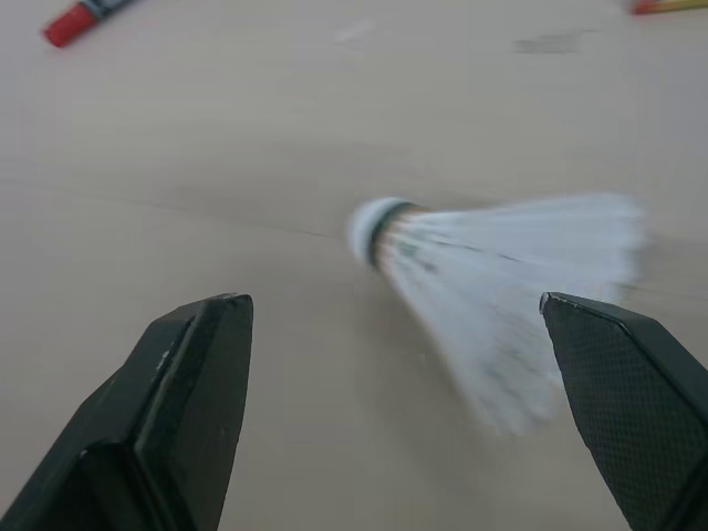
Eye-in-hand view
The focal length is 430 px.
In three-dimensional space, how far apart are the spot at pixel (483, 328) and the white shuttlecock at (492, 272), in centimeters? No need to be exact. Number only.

2

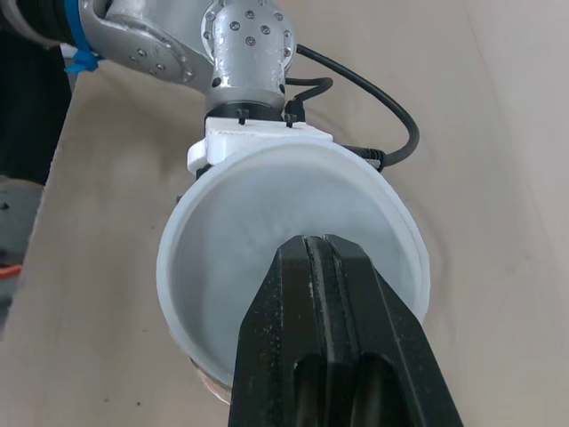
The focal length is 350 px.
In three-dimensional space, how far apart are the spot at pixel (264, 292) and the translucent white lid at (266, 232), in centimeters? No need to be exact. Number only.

3

